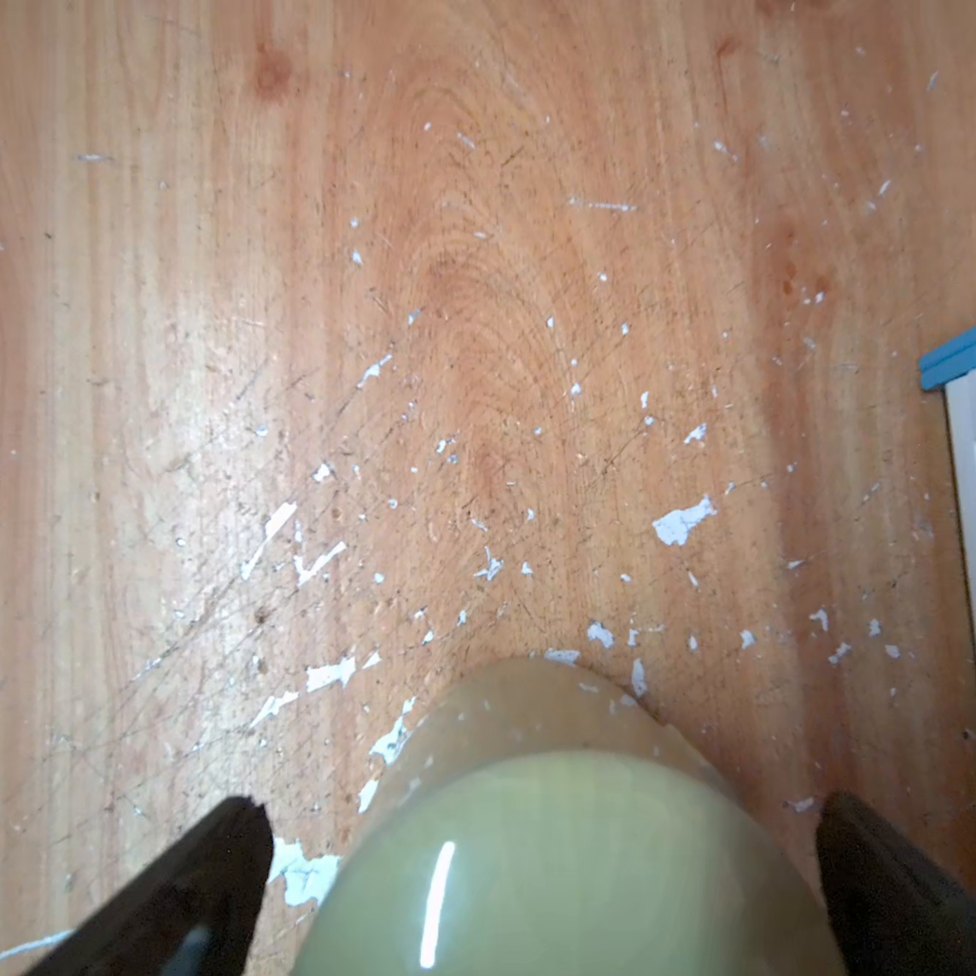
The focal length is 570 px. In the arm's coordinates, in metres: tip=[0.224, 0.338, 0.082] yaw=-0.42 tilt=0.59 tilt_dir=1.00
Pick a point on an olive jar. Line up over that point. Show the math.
Olive jar: at (560, 886)
Going straight down, the gripper lands at: (541, 826)
Gap right in the image ≈ 0.000 m
Gap up in the image ≈ 0.003 m
Image right, in the arm's axes = (cos(yaw), sin(yaw)) = (cos(-0.42), sin(-0.42)) = (0.913, -0.408)
Image up, in the arm's axes = (-sin(yaw), cos(yaw)) = (0.408, 0.913)
Move = gap right × image right + gap up × image up = 0.000 × (0.913, -0.408) + 0.003 × (0.408, 0.913) = (0.001, 0.003) m
Goal = tip + move = (0.224, 0.338) + (0.001, 0.003) = (0.225, 0.341) m
Distance to move = √(0.001² + 0.003²) = 0.003 m
Lined up already (within 0.02 m)? 0.003 < 0.02, so yes
